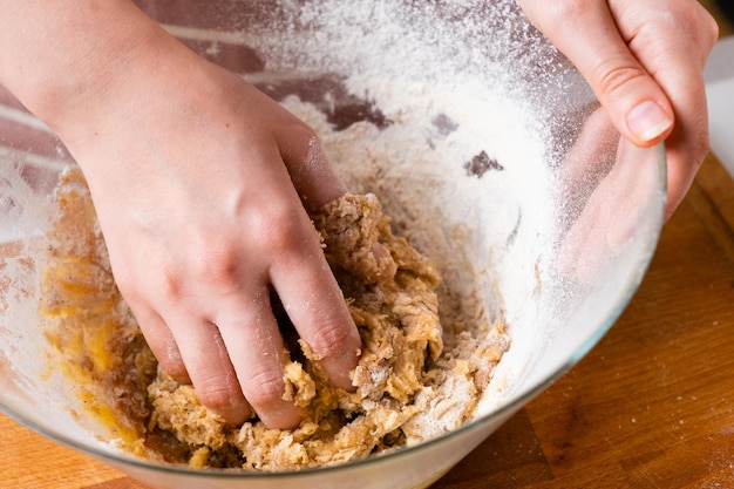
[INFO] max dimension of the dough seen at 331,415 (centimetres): 16.5
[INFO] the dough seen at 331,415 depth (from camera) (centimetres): 45.5
